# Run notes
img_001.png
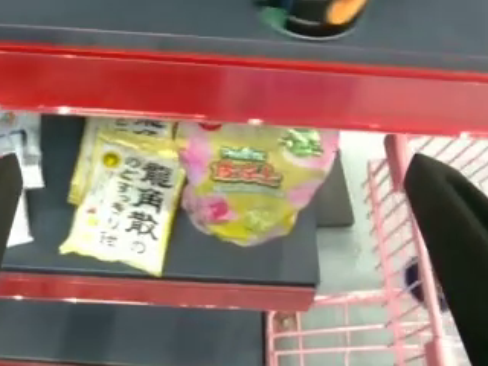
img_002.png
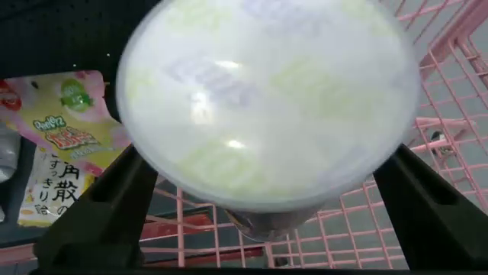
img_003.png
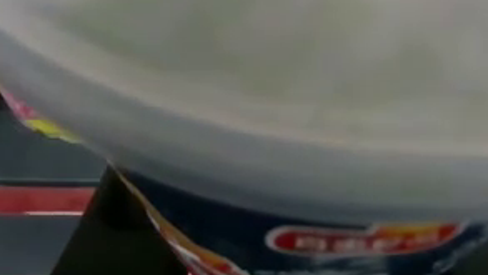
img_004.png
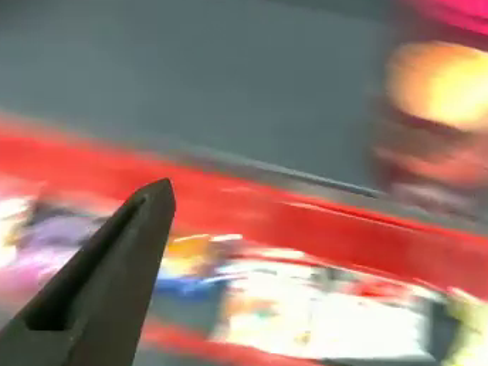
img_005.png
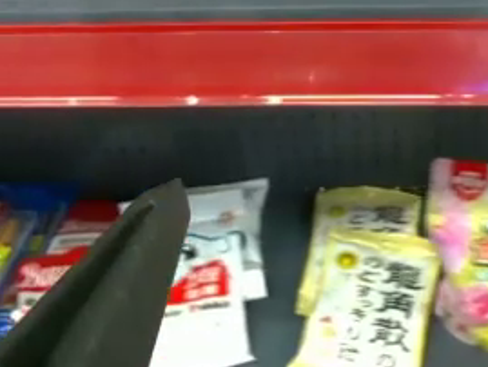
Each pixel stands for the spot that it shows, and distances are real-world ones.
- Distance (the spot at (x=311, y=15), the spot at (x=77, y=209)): 61.8 cm
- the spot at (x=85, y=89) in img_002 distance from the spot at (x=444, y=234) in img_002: 28.4 cm
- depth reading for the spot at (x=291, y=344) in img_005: 63.3 cm
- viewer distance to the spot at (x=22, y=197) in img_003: 62.6 cm
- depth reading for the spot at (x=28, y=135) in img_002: 30.9 cm
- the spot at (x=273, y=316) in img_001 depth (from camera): 103.1 cm
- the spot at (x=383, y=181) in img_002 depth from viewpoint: 10.1 cm
